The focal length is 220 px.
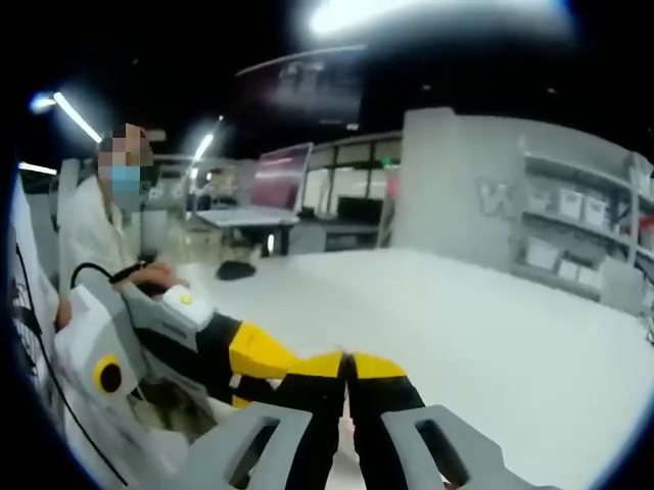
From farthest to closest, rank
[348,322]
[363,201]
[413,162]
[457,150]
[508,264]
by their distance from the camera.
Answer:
[363,201], [413,162], [457,150], [508,264], [348,322]

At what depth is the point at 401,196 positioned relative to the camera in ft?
9.216

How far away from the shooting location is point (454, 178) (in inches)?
93.92

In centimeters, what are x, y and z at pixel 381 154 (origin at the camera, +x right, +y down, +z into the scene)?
(72.6, -177.0, 356.0)

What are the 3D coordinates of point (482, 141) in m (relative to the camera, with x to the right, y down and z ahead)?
(1.818, -1.435, 2.062)

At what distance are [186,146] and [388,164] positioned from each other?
14.338ft

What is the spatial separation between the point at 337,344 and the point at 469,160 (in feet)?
9.400

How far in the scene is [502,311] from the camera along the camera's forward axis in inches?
16.63

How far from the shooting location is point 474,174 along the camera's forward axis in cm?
222.0

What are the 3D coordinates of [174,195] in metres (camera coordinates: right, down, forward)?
(-3.611, -1.241, 3.512)

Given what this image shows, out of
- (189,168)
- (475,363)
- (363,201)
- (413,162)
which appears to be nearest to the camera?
(475,363)

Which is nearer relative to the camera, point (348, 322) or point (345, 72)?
point (348, 322)

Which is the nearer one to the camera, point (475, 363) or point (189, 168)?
point (475, 363)

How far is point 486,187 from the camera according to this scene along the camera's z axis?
2147 millimetres

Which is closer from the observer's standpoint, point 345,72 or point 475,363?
point 475,363

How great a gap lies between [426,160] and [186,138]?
4663mm

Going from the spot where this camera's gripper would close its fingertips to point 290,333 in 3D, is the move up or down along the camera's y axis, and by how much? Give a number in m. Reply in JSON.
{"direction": "down", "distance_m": 0.059}

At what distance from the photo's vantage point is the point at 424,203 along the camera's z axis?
2.645 m

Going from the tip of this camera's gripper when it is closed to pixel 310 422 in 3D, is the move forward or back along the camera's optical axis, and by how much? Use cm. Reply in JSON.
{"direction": "back", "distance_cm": 7.4}

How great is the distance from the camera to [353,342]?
0.936ft

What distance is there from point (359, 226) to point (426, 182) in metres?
1.094

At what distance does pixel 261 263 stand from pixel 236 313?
1.022 ft

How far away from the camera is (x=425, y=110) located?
2420mm

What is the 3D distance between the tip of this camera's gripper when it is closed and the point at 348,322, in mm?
224

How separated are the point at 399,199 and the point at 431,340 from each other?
275.5 centimetres

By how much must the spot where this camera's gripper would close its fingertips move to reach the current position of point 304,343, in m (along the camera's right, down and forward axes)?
(-0.061, 0.066, 0.140)

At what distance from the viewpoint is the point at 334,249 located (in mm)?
2420
